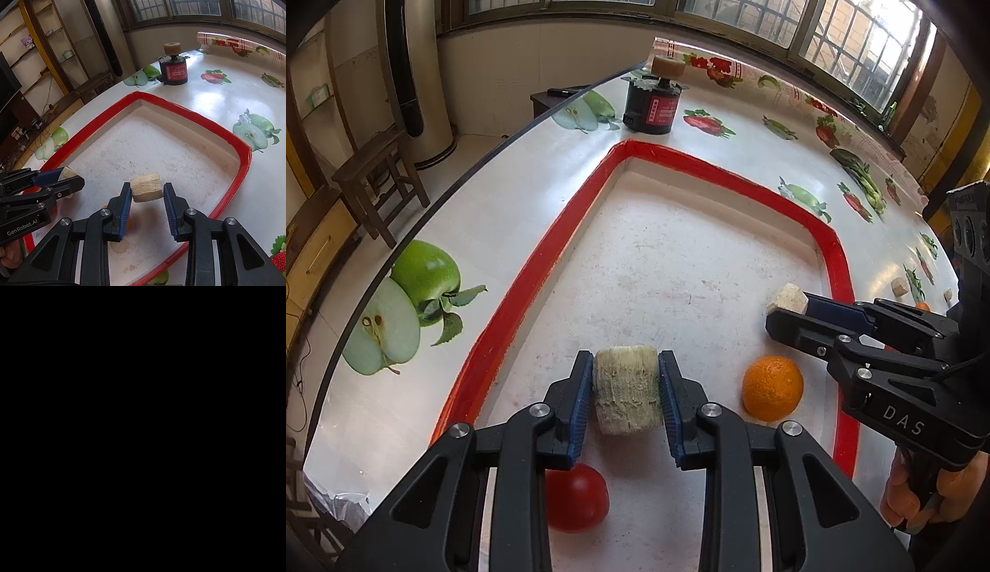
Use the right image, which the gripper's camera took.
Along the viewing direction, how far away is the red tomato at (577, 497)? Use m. 0.077m
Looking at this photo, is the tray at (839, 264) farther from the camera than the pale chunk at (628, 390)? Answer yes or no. yes
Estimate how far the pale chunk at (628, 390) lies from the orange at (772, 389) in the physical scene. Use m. 0.070m
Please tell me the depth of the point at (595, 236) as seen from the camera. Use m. 0.174m
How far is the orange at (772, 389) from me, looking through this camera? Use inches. 4.3in
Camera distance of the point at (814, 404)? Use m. 0.133m
